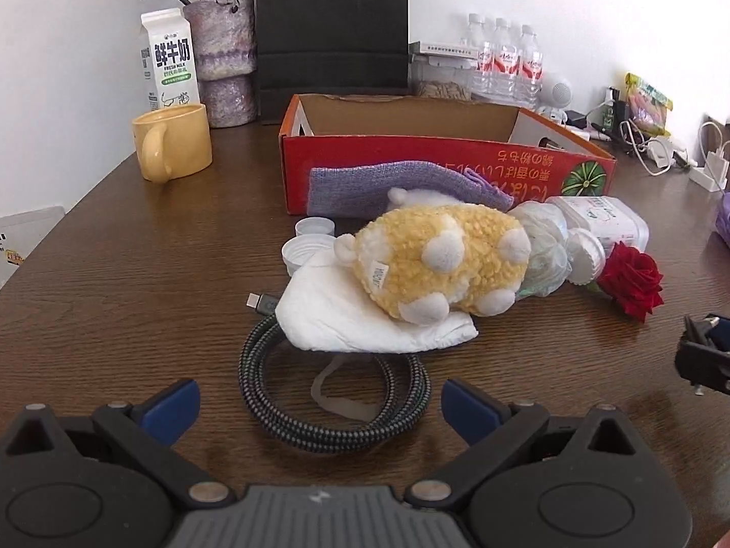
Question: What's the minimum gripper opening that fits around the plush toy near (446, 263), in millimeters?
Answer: 54 mm.

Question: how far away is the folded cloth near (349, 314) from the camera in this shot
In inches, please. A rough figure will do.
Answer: 7 in.

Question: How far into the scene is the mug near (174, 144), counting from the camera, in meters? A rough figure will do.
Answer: 0.39 m.

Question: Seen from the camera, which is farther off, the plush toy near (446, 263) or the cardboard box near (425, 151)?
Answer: The cardboard box.

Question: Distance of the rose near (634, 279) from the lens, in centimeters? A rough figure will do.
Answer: 19 cm.

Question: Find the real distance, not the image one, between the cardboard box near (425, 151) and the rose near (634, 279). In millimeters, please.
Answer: 187 mm.

